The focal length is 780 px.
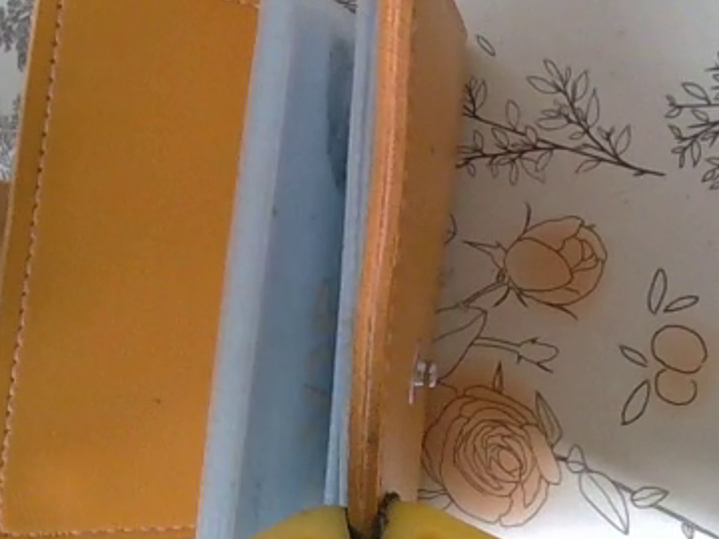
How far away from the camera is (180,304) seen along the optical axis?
0.134 m

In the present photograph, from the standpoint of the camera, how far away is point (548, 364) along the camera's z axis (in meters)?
0.144

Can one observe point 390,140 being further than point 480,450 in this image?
No

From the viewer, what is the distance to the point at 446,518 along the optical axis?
0.086 metres

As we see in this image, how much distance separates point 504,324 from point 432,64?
0.065m

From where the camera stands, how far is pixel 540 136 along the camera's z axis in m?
0.143

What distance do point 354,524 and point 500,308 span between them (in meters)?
0.073

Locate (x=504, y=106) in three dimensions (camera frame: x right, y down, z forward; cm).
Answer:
(2.7, -3.1, 14.8)

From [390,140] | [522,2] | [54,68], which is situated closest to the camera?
[390,140]

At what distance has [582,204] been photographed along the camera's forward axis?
139mm

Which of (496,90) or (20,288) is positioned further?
(496,90)

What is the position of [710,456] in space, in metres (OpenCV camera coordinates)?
(0.057, 0.030, 0.128)

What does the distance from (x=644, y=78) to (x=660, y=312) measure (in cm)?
4.0

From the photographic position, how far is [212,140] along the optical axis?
0.133 meters

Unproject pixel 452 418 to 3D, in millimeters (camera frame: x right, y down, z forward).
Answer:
(18, 30, 156)

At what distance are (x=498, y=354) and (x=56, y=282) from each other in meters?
0.080

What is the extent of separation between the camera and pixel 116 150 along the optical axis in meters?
0.127

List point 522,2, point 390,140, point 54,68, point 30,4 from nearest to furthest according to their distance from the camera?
point 390,140 → point 54,68 → point 522,2 → point 30,4

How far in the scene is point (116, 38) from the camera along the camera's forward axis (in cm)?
12.4

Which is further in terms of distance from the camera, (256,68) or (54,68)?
(54,68)

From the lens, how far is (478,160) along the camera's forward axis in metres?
0.151

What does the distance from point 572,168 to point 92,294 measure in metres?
0.086

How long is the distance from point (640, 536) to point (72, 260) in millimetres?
107
